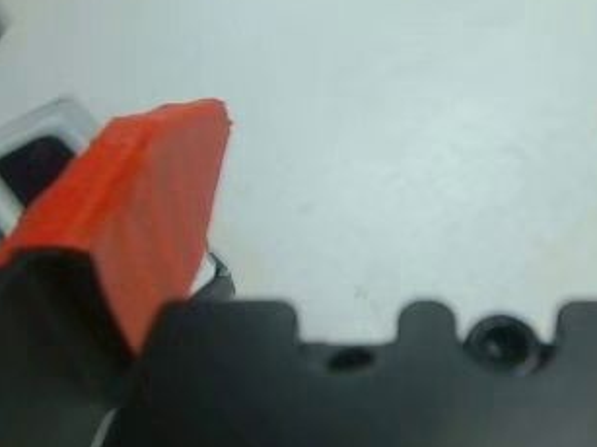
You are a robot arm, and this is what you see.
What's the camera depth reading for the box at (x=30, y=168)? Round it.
Approx. 24 cm
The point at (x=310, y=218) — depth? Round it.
Approx. 25 cm
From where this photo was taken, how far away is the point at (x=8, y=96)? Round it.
Approx. 28 cm
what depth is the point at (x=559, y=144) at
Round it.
Approx. 26 cm
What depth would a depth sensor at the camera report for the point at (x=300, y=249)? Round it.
Approx. 24 cm
